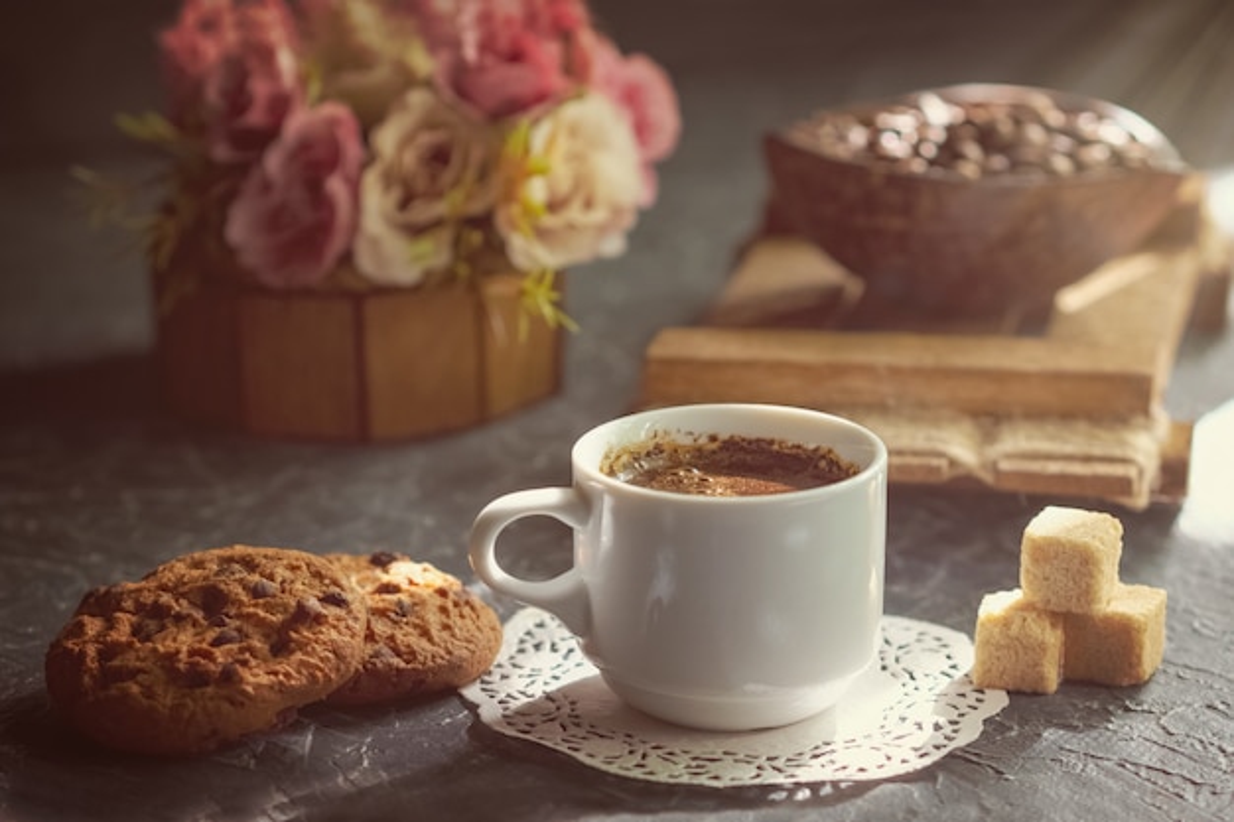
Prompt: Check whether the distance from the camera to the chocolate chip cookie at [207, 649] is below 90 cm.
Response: Yes.

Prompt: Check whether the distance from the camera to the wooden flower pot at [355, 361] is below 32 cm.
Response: No.

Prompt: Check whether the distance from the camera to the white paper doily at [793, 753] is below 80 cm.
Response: Yes.

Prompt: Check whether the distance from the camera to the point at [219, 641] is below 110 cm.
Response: Yes.

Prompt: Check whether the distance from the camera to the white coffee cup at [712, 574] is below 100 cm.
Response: Yes.

